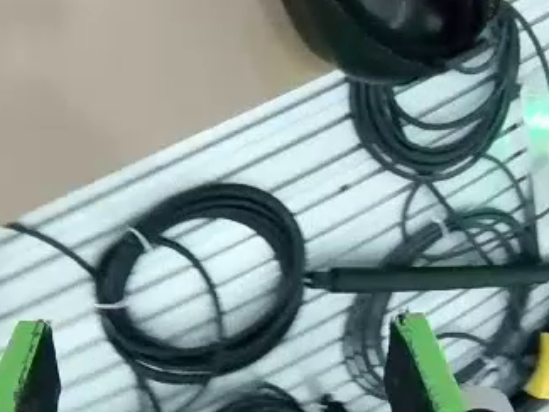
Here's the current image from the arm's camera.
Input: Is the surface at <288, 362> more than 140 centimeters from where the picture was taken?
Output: no
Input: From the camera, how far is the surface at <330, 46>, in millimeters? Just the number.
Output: 260
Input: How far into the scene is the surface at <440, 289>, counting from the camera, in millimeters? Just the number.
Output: 565
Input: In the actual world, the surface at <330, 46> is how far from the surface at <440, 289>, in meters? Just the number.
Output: 0.36
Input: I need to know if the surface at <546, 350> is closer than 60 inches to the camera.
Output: yes
